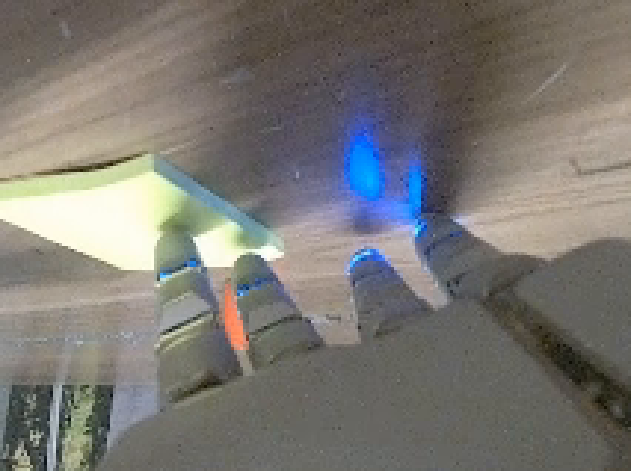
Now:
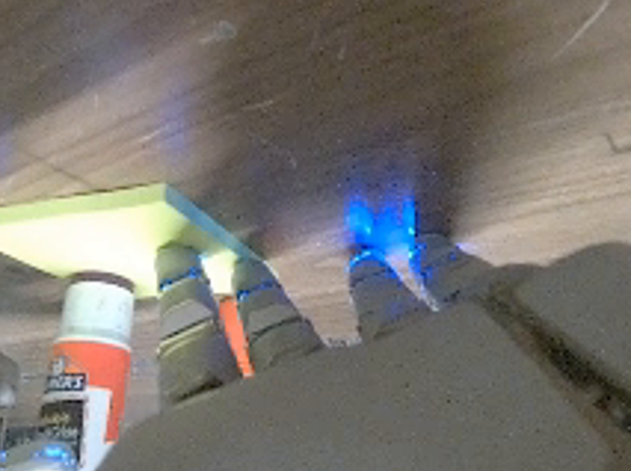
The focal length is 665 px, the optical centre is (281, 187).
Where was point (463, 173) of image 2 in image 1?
[447, 186]
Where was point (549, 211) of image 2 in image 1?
[523, 218]
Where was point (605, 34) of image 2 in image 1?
[566, 86]
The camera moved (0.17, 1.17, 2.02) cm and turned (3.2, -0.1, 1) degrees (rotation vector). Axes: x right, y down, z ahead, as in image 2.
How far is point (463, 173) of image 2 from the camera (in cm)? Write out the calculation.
In image 1: (447, 186)
Lens distortion: small
Without the rotation = (447, 186) rotated by (-3.2, 0.1, -1) degrees = (449, 220)
Parallax in y = 220 - 173 = 47 px
Pixels from centre = 220 - 187 = 33 px
Depth = (focal length * move down - pixels from centre * move ahead) / parallax = (665 * 1.17 - 33 * 2.02) / 47 = (778.05 - 66.66) / 47 = 711.39 / 47 = 15.1 cm
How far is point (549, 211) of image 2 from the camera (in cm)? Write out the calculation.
In image 1: (523, 218)
Lens distortion: small
Without the rotation = (523, 218) rotated by (-3.2, 0.1, -1) degrees = (526, 251)
Parallax in y = 251 - 211 = 40 px
Pixels from centre = 251 - 187 = 64 px
Depth = (focal length * move down - pixels from centre * move ahead) / parallax = (665 * 1.17 - 64 * 2.02) / 40 = (778.05 - 129.28) / 40 = 648.77 / 40 = 16.2 cm
